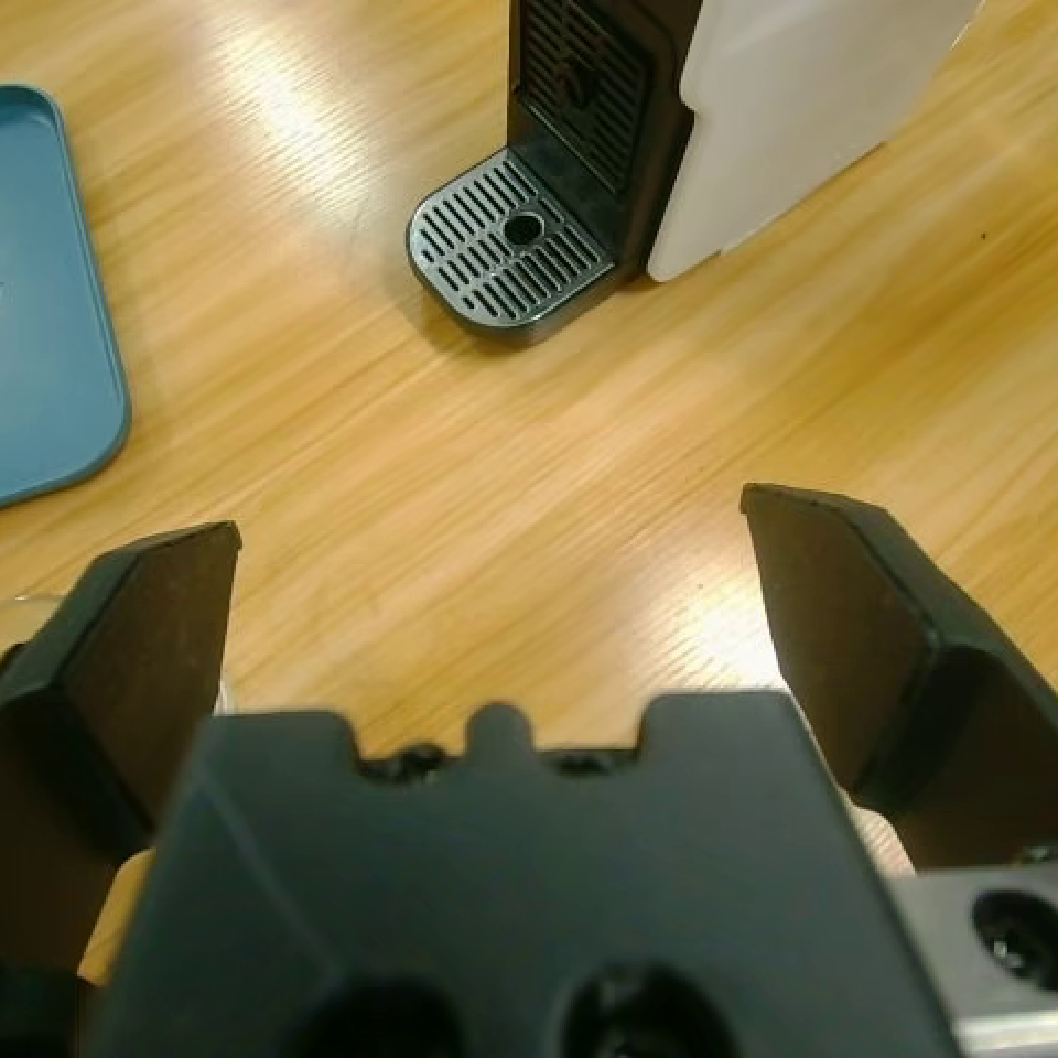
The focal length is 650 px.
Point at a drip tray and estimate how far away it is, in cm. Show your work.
Location: (510, 263)
Endpoints: (441, 188), (564, 321)
Size in pixels = √((564 − 441)² + (321 − 188)²) = 181 px
Real size ≈ 8.7 cm
Depth = focal length × real size ÷ size in pixels = 650 × 8.7 ÷ 181 = 31.2 cm
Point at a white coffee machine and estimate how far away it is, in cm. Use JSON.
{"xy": [673, 122], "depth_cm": 23.2}
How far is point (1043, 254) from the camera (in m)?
0.336
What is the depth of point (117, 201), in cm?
33.6
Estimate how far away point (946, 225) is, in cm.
33.9
